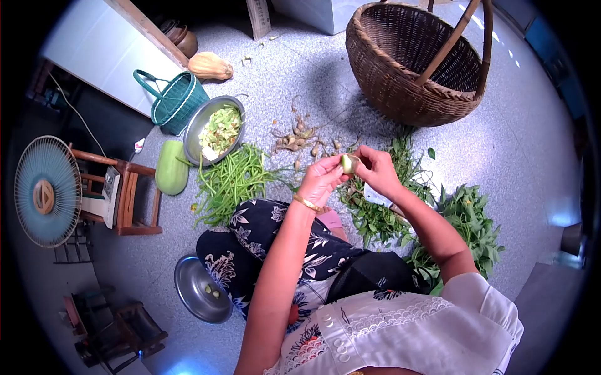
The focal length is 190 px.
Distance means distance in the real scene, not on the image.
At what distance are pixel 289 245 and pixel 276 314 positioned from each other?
125 millimetres

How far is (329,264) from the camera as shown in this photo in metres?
0.359

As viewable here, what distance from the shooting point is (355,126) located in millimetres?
727

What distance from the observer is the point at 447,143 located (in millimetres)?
642

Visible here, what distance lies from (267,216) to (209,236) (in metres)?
0.139

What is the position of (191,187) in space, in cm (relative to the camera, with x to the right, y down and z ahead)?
(-53.7, -1.5, 82.4)

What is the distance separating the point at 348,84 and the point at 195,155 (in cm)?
77.1

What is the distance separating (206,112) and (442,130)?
1.084 m

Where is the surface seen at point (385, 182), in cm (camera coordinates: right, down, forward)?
(14.6, -1.5, 31.6)

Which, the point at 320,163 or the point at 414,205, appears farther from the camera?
the point at 320,163

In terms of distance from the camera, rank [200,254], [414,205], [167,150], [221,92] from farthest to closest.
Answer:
[221,92] > [167,150] > [200,254] > [414,205]

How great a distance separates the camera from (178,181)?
2.408ft

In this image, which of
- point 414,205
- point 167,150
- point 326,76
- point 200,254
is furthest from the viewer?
point 326,76

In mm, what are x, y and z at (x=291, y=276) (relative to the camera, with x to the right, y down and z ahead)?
(-20, 151, 316)

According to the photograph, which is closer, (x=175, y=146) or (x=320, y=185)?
(x=320, y=185)

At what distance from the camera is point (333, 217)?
665 mm

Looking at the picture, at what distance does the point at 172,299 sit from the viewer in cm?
76.5

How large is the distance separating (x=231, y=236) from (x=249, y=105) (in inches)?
26.21

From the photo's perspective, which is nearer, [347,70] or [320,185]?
[320,185]

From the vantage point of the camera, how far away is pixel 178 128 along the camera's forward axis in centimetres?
81.4

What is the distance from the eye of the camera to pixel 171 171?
2.264 feet

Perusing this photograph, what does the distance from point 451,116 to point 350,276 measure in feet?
1.643

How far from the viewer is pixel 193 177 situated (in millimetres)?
826
